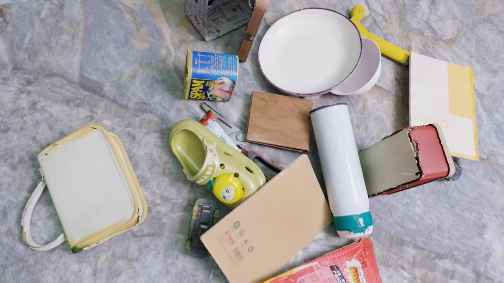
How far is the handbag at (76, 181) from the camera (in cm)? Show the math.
Opposite edges: (84, 127), (84, 250)
True size across the view ≈ 18.5 cm
Apparent size = 250 - 127 = 123 px
Focal length ≈ 360 px
Depth = focal length · true size / apparent size = 360 · 18.5 / 123 = 54.1 cm
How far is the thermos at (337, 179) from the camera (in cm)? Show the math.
Opposite edges: (328, 105), (356, 238)
True size across the view ≈ 23.1 cm
Apparent size = √((356 - 328)² + (238 - 105)²) = 136 px
Depth = focal length · true size / apparent size = 360 · 23.1 / 136 = 61.1 cm
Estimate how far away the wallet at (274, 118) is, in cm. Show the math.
Opposite edges: (248, 116), (310, 126)
True size across the view ≈ 11.2 cm
Apparent size = √((310 - 248)² + (126 - 116)²) = 63 px
Depth = focal length · true size / apparent size = 360 · 11.2 / 63 = 64.0 cm
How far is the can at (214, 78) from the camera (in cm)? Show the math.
Opposite edges: (184, 74), (238, 74)
True size across the view ≈ 9.2 cm
Apparent size = 238 - 184 = 54 px
Depth = focal length · true size / apparent size = 360 · 9.2 / 54 = 61.3 cm
